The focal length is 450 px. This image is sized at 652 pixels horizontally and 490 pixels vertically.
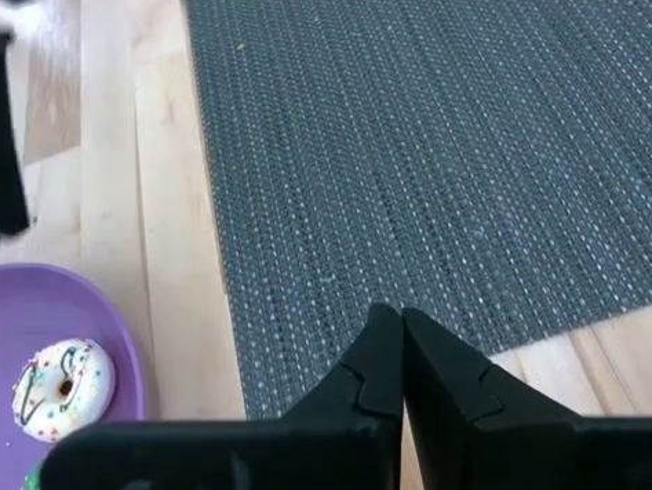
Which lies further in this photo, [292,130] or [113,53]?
[113,53]

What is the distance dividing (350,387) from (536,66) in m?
0.248

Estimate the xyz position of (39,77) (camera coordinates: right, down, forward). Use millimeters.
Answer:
(-223, -130, 367)

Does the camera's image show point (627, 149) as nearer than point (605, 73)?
Yes

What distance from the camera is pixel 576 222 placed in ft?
0.673

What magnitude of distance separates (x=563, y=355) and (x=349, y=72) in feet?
0.670

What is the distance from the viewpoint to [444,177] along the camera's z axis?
234 mm

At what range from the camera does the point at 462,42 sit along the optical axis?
0.886 ft

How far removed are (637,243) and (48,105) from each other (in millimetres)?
394

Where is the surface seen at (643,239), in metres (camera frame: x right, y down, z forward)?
(0.146, -0.003, 0.194)

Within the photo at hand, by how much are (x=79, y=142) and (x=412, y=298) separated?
25.7 cm

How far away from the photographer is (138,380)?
0.699 feet

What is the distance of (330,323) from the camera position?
0.714 feet

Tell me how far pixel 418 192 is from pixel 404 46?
0.108 metres

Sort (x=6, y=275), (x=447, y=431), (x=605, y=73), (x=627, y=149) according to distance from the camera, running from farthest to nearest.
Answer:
(x=6, y=275), (x=605, y=73), (x=627, y=149), (x=447, y=431)

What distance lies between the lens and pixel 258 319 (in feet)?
0.752

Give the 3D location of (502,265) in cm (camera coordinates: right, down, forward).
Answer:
(8.4, 1.0, 20.6)

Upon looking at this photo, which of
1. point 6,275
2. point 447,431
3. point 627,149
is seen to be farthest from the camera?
point 6,275

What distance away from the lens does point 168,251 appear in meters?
0.262

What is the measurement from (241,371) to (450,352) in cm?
16.0

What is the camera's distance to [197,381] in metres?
0.224

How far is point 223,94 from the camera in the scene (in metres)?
0.305

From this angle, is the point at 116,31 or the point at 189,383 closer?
the point at 189,383
